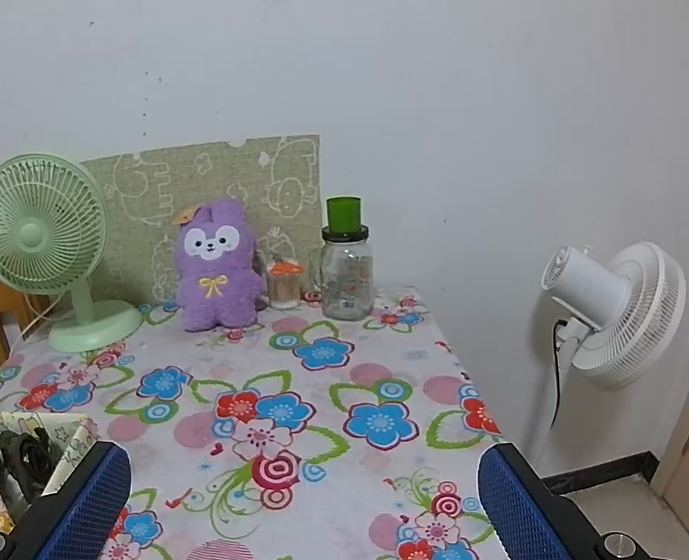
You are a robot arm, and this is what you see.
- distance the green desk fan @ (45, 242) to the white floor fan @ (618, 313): 930 mm
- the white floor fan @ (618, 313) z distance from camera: 724 mm
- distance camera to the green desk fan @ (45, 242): 542 mm
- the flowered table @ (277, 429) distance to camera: 475 mm
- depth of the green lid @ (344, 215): 681 mm
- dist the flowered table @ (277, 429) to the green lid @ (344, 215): 337 mm
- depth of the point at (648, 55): 766 mm
